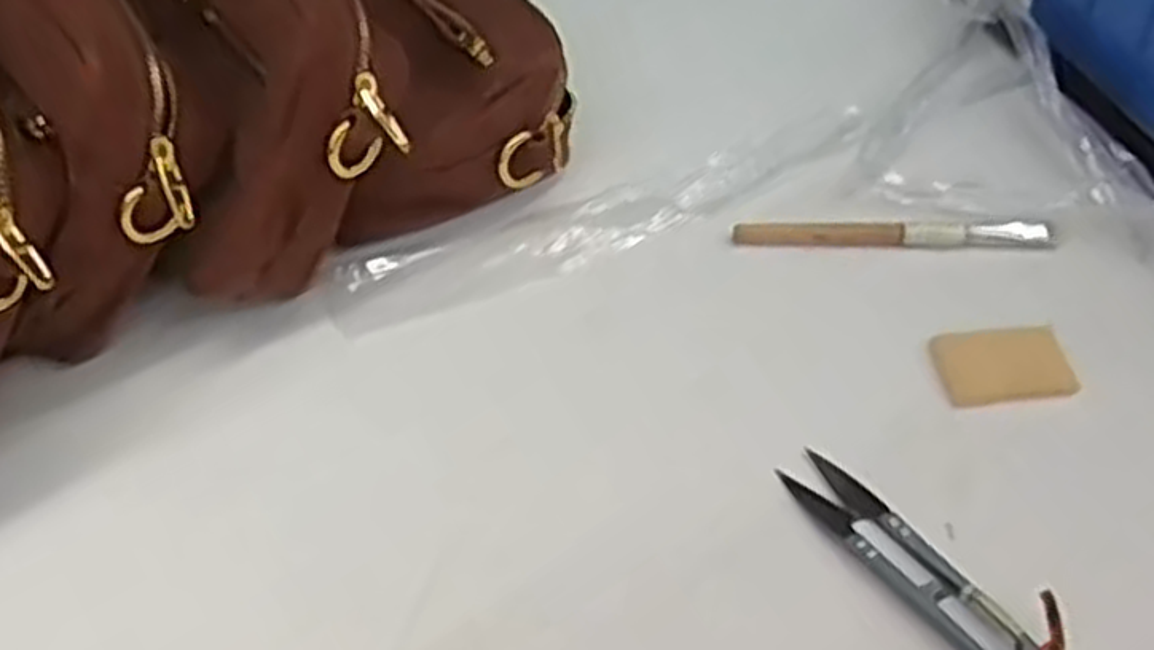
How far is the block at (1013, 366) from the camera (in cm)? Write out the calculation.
Opposite edges: (936, 373), (1067, 357)
Real span ≈ 4.7 cm
Apparent span = √((1067 - 936)² + (373 - 357)²) = 132 px
Focal length ≈ 1170 px
Depth = focal length · real span / apparent span = 1170 · 4.7 / 132 = 41.7 cm
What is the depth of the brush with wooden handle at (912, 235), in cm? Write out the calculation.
Opposite edges: (732, 233), (1053, 233)
Real span ≈ 13.0 cm
Apparent span = 1053 - 732 = 321 px
Depth = focal length · real span / apparent span = 1170 · 13.0 / 321 = 47.4 cm
